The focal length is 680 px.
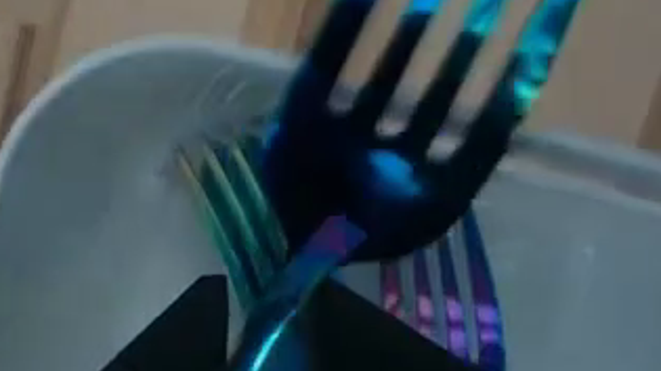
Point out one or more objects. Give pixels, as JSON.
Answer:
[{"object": "iridescent blue-teal fork", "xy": [385, 179]}, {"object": "white tray", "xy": [89, 110]}]

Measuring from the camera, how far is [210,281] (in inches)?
3.99

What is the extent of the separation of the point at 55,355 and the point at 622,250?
0.14 metres

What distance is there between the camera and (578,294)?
165 mm

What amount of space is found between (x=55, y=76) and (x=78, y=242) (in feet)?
0.14

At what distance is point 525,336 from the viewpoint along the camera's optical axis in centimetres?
16.4

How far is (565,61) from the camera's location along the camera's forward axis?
0.16 m

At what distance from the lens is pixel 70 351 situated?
0.17 metres

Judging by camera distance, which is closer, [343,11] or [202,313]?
[202,313]

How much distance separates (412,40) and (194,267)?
75mm

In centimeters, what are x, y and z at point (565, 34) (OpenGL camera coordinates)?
(5.2, 3.4, -16.4)

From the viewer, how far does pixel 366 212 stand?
0.499 ft

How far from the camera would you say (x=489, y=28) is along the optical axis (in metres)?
0.16

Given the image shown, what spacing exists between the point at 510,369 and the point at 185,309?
0.10 meters

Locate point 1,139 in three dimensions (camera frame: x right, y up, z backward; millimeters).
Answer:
(-84, 12, -162)

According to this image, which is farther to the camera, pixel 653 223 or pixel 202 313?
pixel 653 223

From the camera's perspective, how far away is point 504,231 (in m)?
0.16
